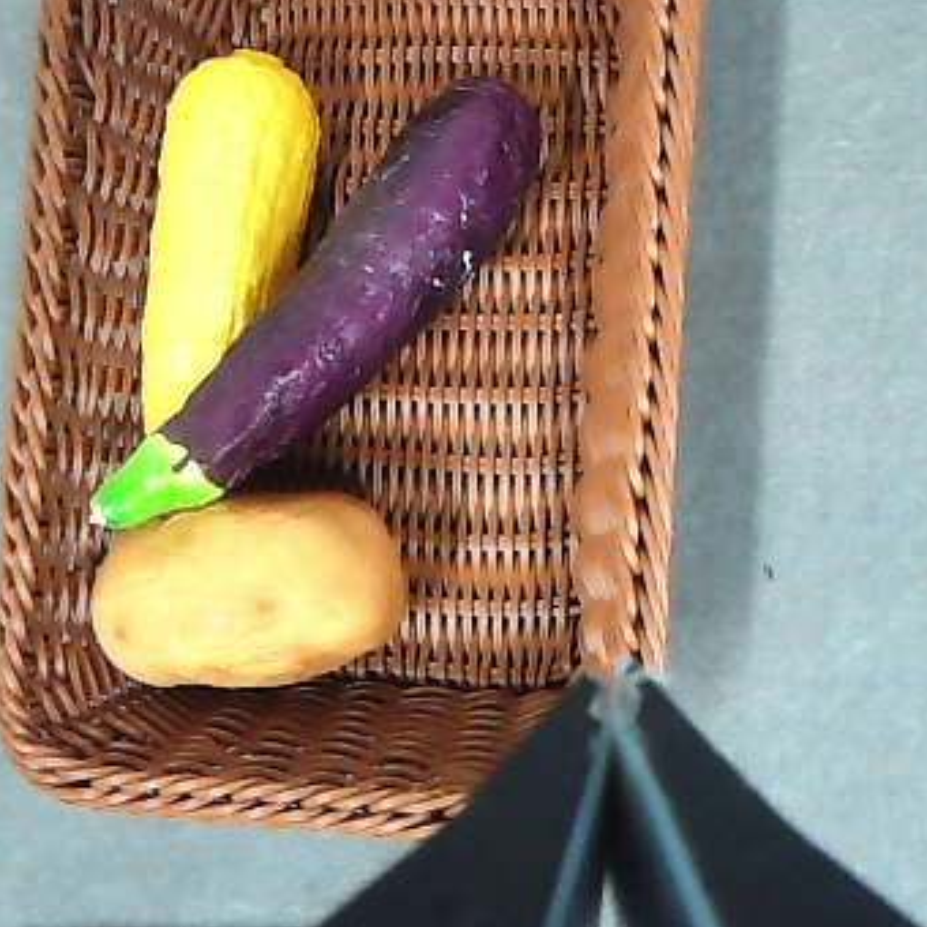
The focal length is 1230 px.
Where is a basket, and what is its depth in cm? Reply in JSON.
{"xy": [633, 224], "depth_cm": 33.5}
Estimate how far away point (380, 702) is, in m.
0.378
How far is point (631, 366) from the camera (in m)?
0.329
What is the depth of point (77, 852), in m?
0.412
